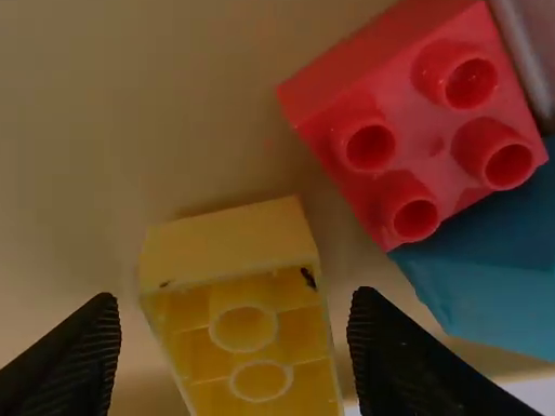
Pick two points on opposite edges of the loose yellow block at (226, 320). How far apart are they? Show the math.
Real size ≈ 3.3 cm
Endpoints: (153, 333), (326, 303)
Size in the image = √((326 − 153)² + (333 − 303)²) = 176 px
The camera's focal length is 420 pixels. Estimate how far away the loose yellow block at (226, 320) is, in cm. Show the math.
Distance from the camera = focal length × real size / size in the image = 420 × 3.3 / 176 = 7.9 cm
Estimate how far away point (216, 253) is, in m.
0.081
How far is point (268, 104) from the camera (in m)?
0.084
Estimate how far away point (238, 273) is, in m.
0.076
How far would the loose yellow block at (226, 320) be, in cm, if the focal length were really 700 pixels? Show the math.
Distance from the camera = focal length × real size / size in the image = 700 × 3.3 / 176 = 13.1 cm
